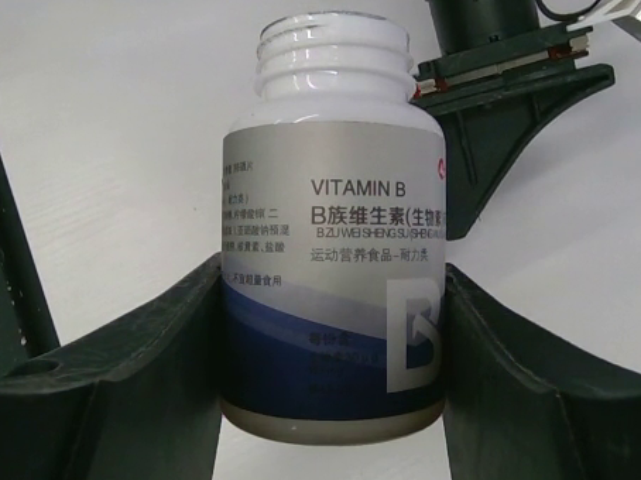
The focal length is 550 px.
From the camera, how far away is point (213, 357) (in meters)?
0.125

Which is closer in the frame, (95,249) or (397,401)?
(397,401)

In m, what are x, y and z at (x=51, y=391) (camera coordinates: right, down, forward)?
(-0.029, 0.017, 0.063)

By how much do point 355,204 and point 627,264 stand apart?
1.111 ft

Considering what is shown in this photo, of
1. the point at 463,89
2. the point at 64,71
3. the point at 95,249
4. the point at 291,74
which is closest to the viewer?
the point at 291,74

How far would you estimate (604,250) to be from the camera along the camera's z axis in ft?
1.228

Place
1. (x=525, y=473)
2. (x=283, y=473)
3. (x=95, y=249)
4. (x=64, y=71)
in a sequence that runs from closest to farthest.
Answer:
1. (x=525, y=473)
2. (x=283, y=473)
3. (x=95, y=249)
4. (x=64, y=71)

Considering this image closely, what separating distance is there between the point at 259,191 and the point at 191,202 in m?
0.287

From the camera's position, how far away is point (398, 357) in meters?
0.105

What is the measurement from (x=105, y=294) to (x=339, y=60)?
0.306m

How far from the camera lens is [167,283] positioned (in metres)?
0.371

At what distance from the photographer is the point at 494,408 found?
0.272 ft

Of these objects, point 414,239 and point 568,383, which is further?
point 414,239

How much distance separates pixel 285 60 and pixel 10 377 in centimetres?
7.5

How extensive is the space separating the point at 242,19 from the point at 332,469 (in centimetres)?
32.6

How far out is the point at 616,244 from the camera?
0.375m

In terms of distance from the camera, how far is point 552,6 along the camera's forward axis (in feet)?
1.390

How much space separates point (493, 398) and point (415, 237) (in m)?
0.035

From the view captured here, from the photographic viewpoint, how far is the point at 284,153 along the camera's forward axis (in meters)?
0.105

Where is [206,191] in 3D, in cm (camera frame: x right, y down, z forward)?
(-7.9, -3.4, 38.6)

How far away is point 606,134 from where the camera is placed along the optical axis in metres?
0.395

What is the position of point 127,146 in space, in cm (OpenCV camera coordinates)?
(-13.7, -6.7, 39.5)
